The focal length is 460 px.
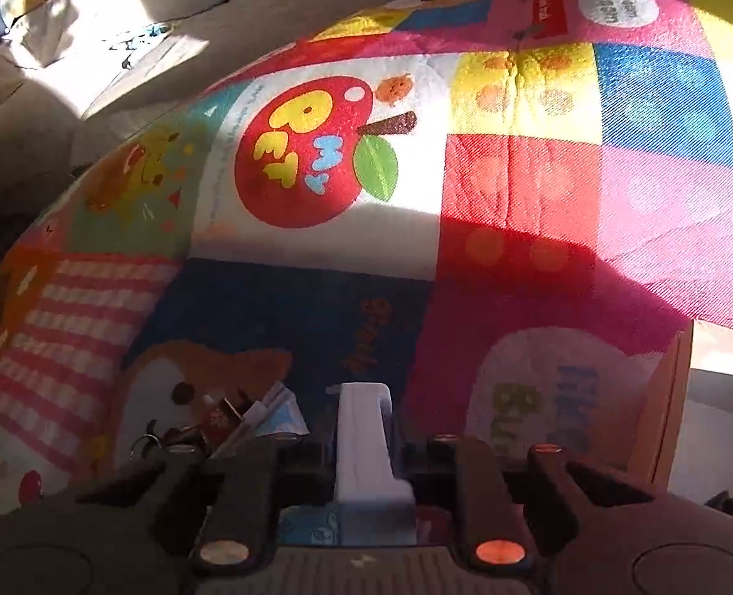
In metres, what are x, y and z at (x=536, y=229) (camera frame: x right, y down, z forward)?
(0.104, -0.042, 0.271)

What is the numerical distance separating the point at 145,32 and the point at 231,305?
1.36 meters

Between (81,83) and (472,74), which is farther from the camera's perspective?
(81,83)

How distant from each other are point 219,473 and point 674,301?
0.27 meters

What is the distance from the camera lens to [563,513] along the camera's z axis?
65 mm

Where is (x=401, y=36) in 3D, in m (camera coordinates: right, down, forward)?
(0.034, -0.252, 0.401)

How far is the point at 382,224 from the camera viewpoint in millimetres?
306

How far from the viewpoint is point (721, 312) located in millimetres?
227

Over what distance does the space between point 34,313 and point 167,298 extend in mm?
192

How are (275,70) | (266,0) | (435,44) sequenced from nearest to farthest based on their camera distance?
(435,44) < (275,70) < (266,0)

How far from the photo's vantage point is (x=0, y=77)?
1.43 m

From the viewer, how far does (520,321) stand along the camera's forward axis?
0.861 ft

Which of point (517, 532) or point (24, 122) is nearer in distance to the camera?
point (517, 532)

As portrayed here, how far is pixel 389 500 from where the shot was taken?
8.6 centimetres

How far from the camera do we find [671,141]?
237 millimetres

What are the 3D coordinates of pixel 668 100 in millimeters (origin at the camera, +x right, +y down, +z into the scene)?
(199, -130, 242)

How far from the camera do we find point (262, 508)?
67 mm

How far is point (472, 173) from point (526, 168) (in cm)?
3.4

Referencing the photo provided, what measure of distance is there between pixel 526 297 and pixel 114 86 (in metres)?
1.17

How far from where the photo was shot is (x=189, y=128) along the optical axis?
39.9 cm

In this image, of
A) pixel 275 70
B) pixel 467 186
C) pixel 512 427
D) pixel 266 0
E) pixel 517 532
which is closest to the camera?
pixel 517 532

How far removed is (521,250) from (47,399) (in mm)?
364

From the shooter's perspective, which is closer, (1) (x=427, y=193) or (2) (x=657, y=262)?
(2) (x=657, y=262)
